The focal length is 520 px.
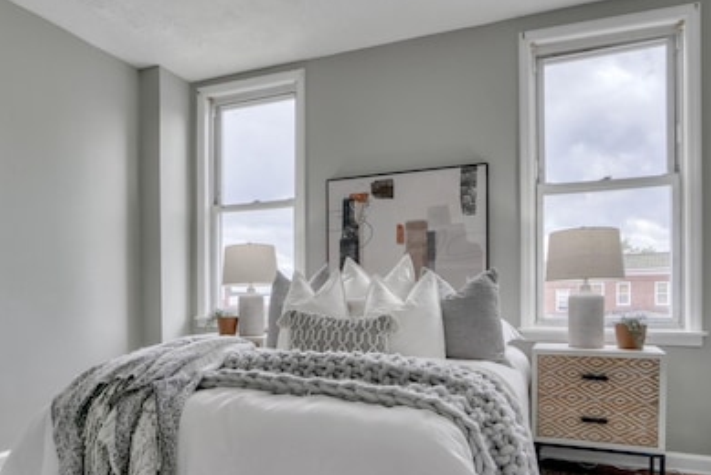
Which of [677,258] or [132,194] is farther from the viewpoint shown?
[132,194]

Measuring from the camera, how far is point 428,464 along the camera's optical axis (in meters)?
1.18

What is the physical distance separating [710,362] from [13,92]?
13.8 ft

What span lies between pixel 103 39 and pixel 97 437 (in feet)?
9.65

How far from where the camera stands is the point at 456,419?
51.8 inches

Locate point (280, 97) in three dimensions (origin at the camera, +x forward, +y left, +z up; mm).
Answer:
(4067, 577, 1046)

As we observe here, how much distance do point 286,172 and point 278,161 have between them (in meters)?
0.11

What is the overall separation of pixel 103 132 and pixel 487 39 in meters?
2.65

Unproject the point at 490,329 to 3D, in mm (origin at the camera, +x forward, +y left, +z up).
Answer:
(2393, -633, -441)

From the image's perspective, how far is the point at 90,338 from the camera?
3.43 meters

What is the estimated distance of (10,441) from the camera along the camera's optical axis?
9.38 ft

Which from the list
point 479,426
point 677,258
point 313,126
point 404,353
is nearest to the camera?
point 479,426

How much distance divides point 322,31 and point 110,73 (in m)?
1.57

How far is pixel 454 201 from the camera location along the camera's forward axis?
10.9 ft

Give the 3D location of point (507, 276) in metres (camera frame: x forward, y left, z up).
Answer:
(3.16, -0.93, -0.25)

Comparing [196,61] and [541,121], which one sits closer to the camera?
[541,121]

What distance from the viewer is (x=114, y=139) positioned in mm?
3767

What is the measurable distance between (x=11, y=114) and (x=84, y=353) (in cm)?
153

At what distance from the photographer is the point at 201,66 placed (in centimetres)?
399

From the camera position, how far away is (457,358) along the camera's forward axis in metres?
2.39

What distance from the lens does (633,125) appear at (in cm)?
310

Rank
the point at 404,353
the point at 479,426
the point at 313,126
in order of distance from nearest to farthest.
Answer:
the point at 479,426 < the point at 404,353 < the point at 313,126

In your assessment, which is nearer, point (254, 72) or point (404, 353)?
point (404, 353)
